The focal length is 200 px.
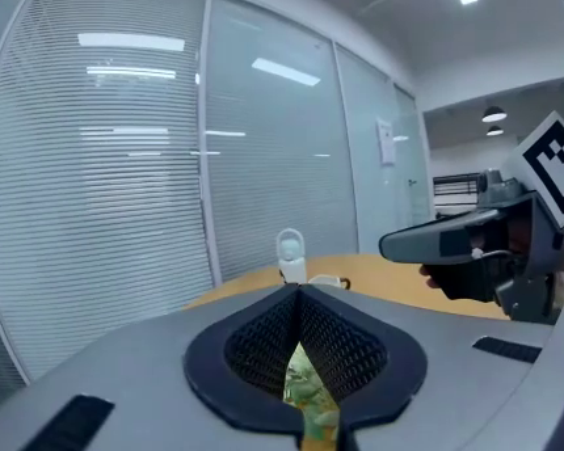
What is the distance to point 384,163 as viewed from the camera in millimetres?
1708

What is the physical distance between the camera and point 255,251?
102.9 cm

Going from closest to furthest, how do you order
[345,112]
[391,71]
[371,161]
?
[345,112], [371,161], [391,71]

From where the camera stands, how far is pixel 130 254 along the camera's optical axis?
2.341 feet

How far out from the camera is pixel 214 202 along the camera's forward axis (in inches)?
34.99

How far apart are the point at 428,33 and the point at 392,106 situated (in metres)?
1.902

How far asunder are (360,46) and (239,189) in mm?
1994

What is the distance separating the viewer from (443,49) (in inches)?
67.10

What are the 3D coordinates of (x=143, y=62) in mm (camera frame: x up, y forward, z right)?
(695, 605, -644)

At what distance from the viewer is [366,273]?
70.2 centimetres

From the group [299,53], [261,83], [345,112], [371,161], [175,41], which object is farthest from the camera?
[371,161]

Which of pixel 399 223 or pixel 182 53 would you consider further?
pixel 399 223

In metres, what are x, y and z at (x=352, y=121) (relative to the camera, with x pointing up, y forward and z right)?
(0.833, 1.397, 0.569)

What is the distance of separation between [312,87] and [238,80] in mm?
564

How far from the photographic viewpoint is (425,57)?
1946mm

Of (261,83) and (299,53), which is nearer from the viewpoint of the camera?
(261,83)

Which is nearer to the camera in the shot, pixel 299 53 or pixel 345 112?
pixel 299 53

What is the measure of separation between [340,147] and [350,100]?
0.487 meters

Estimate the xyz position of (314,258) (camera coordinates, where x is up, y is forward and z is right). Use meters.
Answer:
(-0.160, 0.936, 0.150)

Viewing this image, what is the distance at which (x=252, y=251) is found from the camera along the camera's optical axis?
3.343ft

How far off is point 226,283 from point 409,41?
410.4 centimetres

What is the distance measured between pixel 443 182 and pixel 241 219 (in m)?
3.548

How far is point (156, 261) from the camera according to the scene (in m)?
0.775
